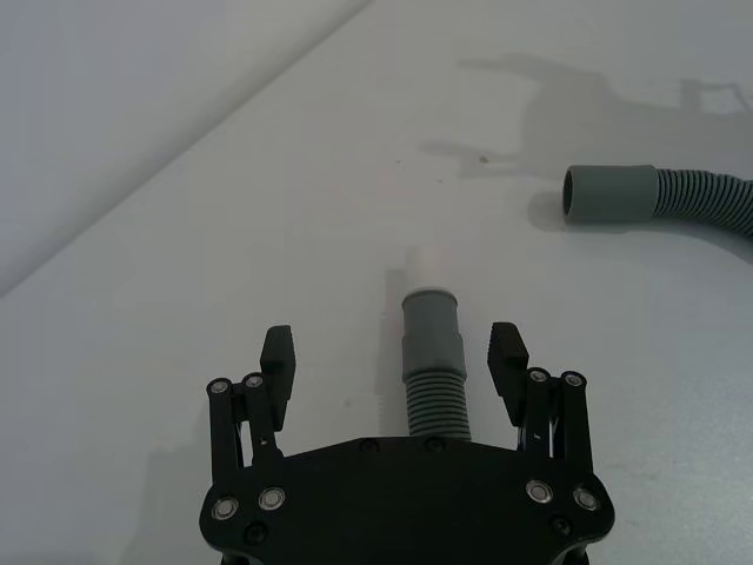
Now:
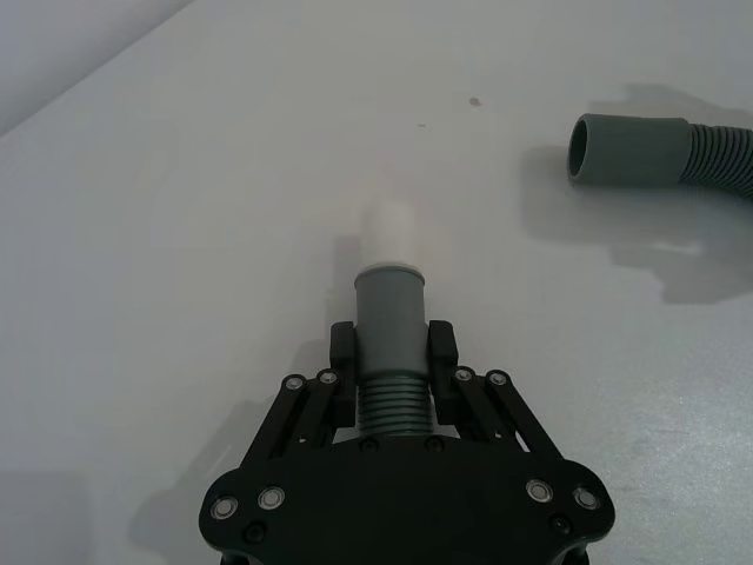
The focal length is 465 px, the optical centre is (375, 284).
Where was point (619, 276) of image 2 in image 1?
[611, 292]
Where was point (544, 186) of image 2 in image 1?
[546, 224]
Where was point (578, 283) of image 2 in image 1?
[576, 299]
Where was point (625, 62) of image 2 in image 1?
[613, 120]
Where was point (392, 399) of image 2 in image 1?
[427, 383]
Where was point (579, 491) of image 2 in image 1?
on the gripper
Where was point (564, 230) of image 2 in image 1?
[563, 258]
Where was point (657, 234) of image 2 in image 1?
[643, 258]
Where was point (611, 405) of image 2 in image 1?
[606, 393]
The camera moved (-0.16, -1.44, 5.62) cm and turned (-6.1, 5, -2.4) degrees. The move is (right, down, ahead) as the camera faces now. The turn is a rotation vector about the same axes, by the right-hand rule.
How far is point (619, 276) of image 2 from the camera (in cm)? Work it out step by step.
Match in image 1: (611, 292)
Lens distortion: small
Corrected for the turn = (611, 292) rotated by (6.1, -5, 2.4) degrees = (563, 252)
Parallax in x = 563 - 619 = -56 px
Pixels from centre = 563 - 375 = 188 px
Depth = (focal length · move right - pixels from centre · move ahead) / parallax = (465 · (-0.16) - 188 · 5.62) / (-56) = (-74.4 - 1056.56) / (-56) = -1130.96 / (-56) = 20.2 cm
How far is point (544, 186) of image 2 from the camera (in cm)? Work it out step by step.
Match in image 1: (546, 224)
Lens distortion: small
Corrected for the turn = (546, 224) rotated by (6.1, -5, 2.4) degrees = (507, 182)
Parallax in x = 507 - 544 = -37 px
Pixels from centre = 507 - 375 = 132 px
Depth = (focal length · move right - pixels from centre · move ahead) / parallax = (465 · (-0.16) - 132 · 5.62) / (-37) = (-74.4 - 741.84) / (-37) = -816.24 / (-37) = 22.1 cm
